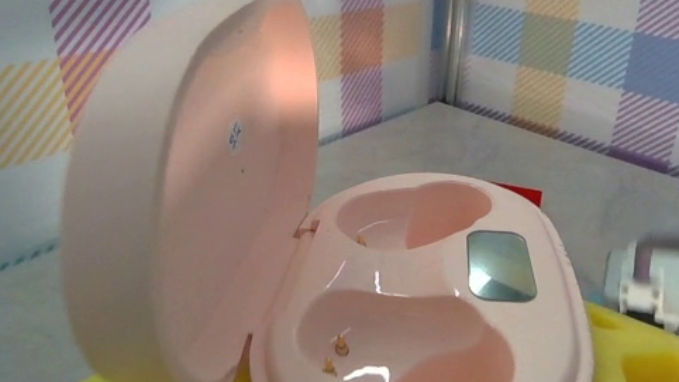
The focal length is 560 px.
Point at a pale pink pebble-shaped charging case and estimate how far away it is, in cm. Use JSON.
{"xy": [200, 265], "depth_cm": 6.6}
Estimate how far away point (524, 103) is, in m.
0.925
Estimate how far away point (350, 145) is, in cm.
75.0
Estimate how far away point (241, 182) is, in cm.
7.9
